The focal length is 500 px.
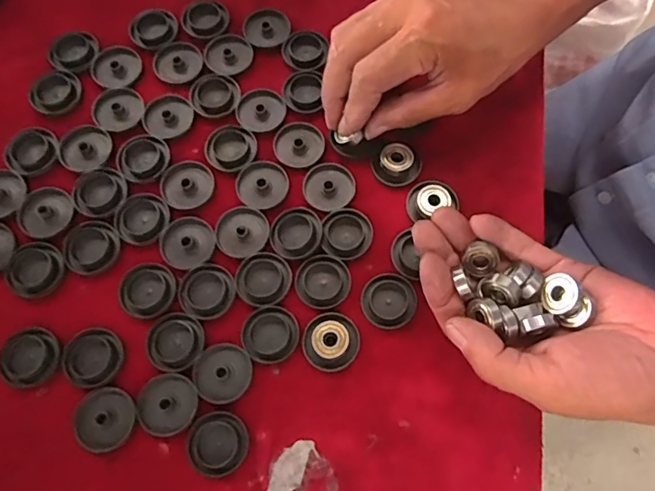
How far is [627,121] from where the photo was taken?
34.6 cm

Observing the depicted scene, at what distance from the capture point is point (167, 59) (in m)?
0.37

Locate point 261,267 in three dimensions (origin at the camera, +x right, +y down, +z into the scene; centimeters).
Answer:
(-4.0, 1.4, 31.6)

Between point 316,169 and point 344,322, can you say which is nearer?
point 344,322

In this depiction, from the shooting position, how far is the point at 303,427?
289 mm

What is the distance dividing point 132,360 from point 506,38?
28.6 cm

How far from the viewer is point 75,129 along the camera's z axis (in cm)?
35.4

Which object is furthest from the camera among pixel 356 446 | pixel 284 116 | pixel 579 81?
pixel 579 81

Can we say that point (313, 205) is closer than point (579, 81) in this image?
Yes

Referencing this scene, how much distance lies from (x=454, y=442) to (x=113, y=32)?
0.36m

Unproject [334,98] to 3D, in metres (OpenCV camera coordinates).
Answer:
(0.005, -0.091, 0.313)

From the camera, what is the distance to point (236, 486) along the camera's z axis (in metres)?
0.28

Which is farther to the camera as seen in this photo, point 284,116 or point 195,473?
point 284,116

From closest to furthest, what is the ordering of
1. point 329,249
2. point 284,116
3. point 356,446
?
1. point 356,446
2. point 329,249
3. point 284,116

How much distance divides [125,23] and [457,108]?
0.25 m

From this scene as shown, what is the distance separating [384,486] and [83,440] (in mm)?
168

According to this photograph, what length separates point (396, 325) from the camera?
29.8 cm

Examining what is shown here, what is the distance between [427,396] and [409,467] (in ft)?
0.13

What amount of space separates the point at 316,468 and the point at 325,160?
18.9 cm

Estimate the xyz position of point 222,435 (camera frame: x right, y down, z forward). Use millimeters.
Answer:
(-58, 106, 287)

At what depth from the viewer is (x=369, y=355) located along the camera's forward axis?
29.7 cm

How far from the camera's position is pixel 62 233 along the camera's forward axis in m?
0.33

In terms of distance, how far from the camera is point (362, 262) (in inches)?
12.37
